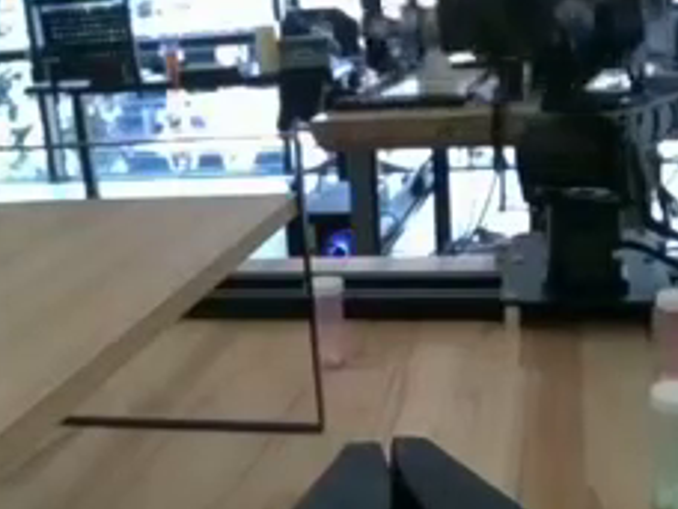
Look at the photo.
Q1. Order the surface at column 447, row 436 and the surface at column 515, row 334 by distance to the camera: which is closest? Answer in JSON.
A1. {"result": "surface at column 447, row 436"}

Q2. Kindly provide the distance between the surface at column 93, row 7 and the surface at column 447, row 436. (Unit: m) Answer in JSON.
A2. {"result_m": 3.660}

Q3. What's the range from the camera to the surface at column 93, row 37? (Unit: m) Answer in JSON.
A3. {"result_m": 3.923}

Q4. Is the surface at column 215, row 406 further away from the camera than the surface at column 81, row 111? Answer in JSON.
A4. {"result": false}

Q5. Looking at this photo, what's the depth of the surface at column 93, row 7? (Unit: m) Answer in JSON.
A5. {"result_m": 3.897}

Q6. At what distance from the camera does the surface at column 331, row 385 appear? (Unit: m) Answer in JSON.
A6. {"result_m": 0.653}

Q7. Length of the straight line joining the surface at column 515, row 334 and the surface at column 93, row 37? (Unit: m) Answer in JSON.
A7. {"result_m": 3.518}

